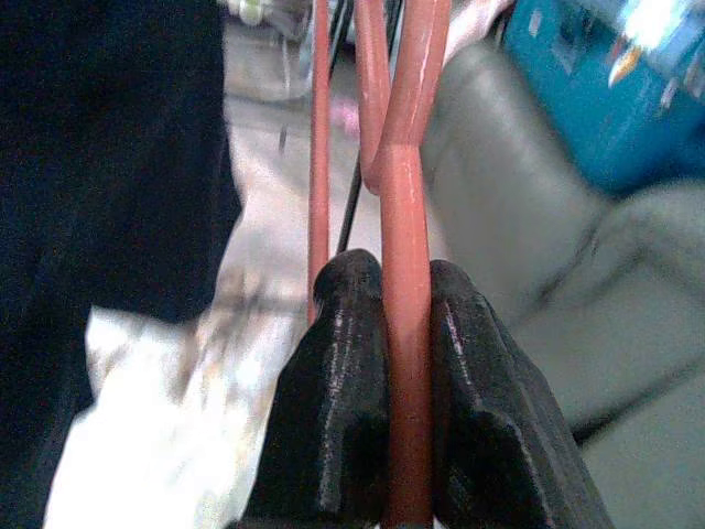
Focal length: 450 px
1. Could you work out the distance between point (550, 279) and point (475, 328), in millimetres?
713 millimeters
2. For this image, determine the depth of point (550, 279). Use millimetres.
714 millimeters
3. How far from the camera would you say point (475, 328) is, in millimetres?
67 millimeters
